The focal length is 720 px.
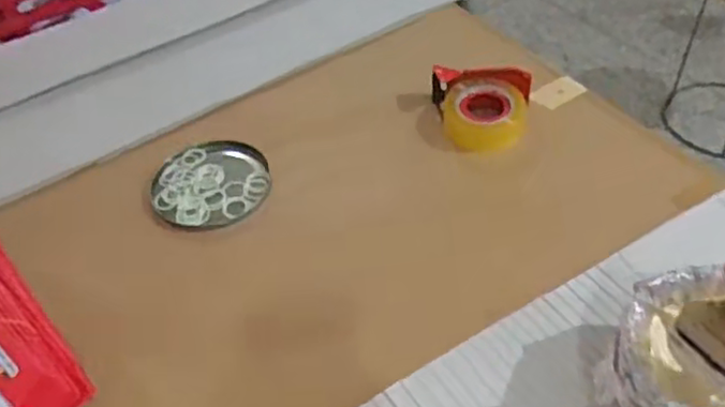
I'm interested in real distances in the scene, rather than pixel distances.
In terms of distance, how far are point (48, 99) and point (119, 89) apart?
12.4 centimetres

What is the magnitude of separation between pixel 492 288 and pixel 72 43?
853mm

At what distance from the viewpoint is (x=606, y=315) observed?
2.663ft

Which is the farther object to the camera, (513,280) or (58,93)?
(58,93)

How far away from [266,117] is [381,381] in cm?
50.8

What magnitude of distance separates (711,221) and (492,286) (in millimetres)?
310

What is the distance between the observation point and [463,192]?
36.12 inches

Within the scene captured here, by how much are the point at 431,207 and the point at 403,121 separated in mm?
217

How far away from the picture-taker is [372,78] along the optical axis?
1220mm

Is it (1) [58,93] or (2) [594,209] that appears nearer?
(2) [594,209]

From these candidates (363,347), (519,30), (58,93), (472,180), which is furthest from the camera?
(519,30)

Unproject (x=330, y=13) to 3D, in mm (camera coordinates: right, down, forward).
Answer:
(-63, -379, 1426)

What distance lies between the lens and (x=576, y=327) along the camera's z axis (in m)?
0.808

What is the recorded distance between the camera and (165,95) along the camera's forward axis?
134.4 centimetres

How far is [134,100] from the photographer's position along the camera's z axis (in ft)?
4.304

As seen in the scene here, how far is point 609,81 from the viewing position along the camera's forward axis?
2431 mm

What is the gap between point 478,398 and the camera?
755 millimetres

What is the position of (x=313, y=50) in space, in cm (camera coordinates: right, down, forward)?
(-9.7, -30.4, 142.2)

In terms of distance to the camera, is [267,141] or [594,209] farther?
[267,141]

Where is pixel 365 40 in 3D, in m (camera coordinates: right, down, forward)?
(0.005, -0.320, 1.399)

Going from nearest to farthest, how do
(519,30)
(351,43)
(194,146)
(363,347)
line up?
(363,347), (194,146), (351,43), (519,30)

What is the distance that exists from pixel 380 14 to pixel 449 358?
0.843 metres

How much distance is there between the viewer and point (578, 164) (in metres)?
0.876
